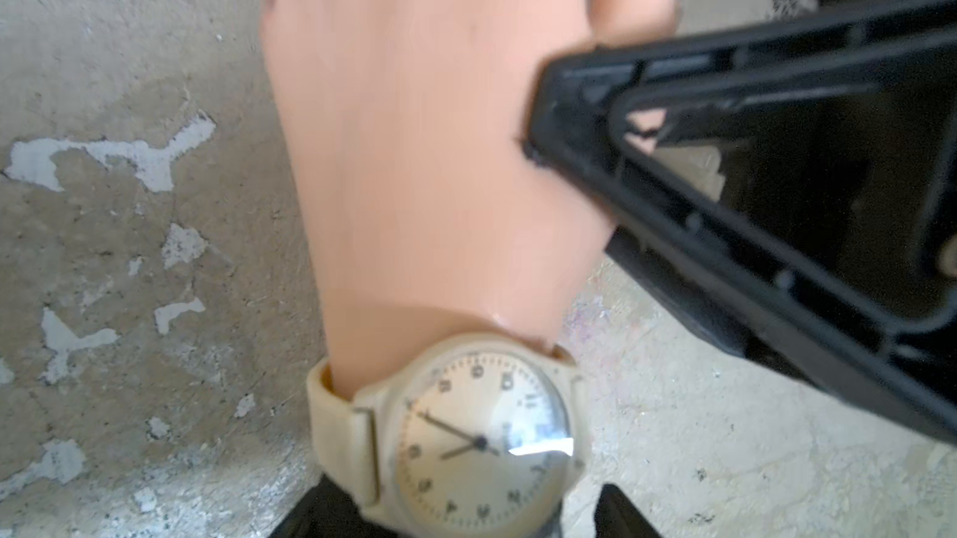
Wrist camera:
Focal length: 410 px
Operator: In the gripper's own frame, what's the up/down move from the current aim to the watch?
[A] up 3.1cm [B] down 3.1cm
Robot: [A] up 3.1cm
